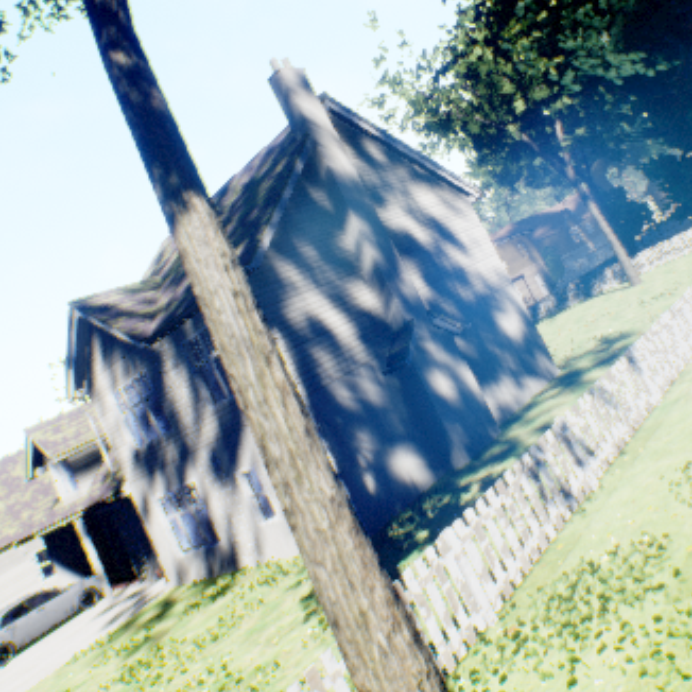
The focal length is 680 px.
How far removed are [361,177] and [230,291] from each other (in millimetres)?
13909

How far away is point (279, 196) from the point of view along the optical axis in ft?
57.7

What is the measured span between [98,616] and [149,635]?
7979 mm

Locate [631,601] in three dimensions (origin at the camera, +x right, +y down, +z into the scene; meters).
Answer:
(3.26, 2.80, 7.98)

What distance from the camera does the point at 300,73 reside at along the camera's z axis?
63.8 ft

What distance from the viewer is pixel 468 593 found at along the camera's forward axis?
368 inches

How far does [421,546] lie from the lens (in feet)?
46.4

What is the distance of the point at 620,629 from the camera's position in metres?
7.64

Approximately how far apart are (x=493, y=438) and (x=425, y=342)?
3.32 metres

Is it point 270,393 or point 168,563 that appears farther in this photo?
point 168,563

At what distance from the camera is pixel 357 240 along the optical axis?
19089 millimetres

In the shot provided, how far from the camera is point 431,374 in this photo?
61.8 feet

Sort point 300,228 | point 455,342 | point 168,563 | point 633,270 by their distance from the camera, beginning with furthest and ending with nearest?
1. point 633,270
2. point 168,563
3. point 455,342
4. point 300,228

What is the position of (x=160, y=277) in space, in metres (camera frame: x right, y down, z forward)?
(-6.20, -2.57, 24.20)

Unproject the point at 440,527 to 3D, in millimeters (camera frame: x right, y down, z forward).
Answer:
(2016, 3523, 14596)

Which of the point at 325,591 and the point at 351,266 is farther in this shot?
the point at 351,266

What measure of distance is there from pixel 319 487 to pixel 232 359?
5.22 ft

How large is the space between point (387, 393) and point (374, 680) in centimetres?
1135

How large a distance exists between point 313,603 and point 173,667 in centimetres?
339

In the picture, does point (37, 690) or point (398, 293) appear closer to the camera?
point (398, 293)

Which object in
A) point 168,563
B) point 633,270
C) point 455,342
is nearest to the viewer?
point 455,342

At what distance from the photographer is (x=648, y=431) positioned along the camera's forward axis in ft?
42.4

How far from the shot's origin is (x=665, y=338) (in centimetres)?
1541
